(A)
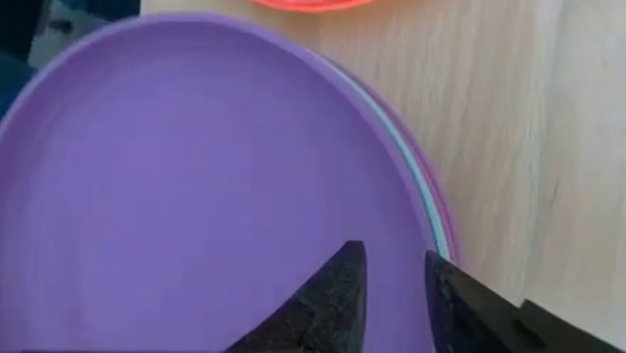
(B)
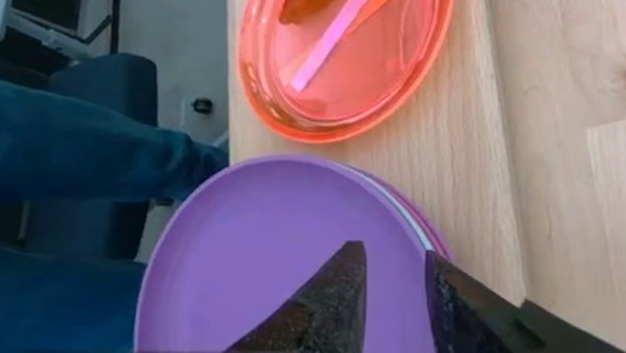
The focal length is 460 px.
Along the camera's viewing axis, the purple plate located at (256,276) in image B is 280mm out.
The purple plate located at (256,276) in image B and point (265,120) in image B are 102mm apart.
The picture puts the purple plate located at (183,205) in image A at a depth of 193mm.
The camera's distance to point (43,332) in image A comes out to 203mm.
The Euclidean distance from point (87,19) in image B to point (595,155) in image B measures 2330mm.
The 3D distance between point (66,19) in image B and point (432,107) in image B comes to 2279mm.
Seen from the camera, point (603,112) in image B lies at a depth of 239mm.
